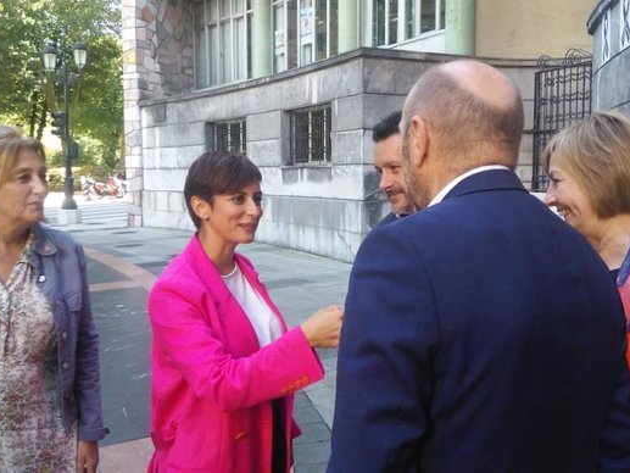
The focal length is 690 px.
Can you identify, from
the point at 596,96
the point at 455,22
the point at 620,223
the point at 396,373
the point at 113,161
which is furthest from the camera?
the point at 113,161

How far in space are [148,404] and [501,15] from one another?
10.5 metres

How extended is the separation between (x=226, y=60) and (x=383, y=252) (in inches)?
737

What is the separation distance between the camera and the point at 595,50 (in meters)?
9.50

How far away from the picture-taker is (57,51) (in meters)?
35.1

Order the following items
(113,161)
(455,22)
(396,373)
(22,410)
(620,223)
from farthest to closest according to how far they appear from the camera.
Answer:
(113,161) > (455,22) > (22,410) > (620,223) > (396,373)

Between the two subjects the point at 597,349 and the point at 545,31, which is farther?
the point at 545,31

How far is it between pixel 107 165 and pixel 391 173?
52.9 metres

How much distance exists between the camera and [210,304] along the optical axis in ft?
7.23

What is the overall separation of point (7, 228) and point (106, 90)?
4053 centimetres

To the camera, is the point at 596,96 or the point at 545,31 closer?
the point at 596,96

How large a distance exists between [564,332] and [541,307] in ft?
0.27

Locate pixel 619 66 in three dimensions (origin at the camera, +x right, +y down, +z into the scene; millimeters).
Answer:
(3432, -1915, 7770)

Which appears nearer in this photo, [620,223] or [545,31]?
[620,223]

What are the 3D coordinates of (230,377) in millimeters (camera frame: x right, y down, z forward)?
(-247, 413, 2016)

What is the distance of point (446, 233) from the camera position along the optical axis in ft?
4.05

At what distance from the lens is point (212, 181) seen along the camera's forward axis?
242 cm

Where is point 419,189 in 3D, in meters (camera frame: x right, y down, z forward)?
(0.22, -0.10, 1.44)

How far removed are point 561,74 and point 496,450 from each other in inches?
450

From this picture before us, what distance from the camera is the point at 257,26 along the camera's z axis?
1743 centimetres

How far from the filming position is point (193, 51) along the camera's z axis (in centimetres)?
1991

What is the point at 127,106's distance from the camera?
18.8m

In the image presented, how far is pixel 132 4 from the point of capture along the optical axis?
1821cm
